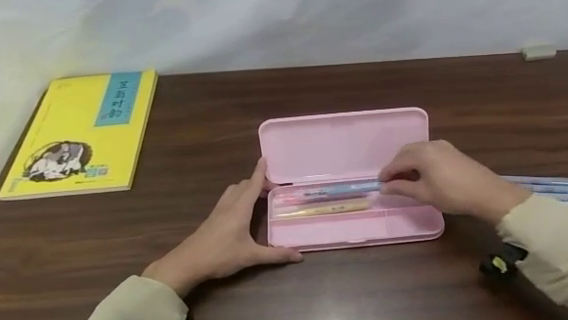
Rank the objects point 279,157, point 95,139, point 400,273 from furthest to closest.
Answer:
point 95,139 → point 279,157 → point 400,273

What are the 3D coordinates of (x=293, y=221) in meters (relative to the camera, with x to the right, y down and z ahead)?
(0.012, 0.079, 0.539)

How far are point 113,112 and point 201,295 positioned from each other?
342 millimetres

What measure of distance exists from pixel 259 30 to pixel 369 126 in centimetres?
24.1

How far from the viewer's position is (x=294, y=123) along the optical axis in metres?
0.538

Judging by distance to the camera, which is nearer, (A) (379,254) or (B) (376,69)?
(A) (379,254)

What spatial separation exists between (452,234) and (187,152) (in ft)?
1.203

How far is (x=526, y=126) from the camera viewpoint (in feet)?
1.885

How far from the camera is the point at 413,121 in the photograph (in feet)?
1.729

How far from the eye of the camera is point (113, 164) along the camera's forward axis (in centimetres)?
62.6

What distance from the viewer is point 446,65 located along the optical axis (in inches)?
26.73

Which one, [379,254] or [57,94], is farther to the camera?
[57,94]

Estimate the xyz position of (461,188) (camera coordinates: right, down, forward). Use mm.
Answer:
(170, 31, 422)

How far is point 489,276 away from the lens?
460 millimetres

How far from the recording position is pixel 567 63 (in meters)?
0.653

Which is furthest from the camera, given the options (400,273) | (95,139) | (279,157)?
(95,139)

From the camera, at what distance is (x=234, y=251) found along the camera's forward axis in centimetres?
48.3

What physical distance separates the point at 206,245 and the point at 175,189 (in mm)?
156

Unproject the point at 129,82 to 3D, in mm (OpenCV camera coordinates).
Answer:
(-240, -136, 731)

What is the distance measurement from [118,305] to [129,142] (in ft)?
0.919

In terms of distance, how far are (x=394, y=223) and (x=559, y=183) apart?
0.210 metres

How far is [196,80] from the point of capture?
73.1cm
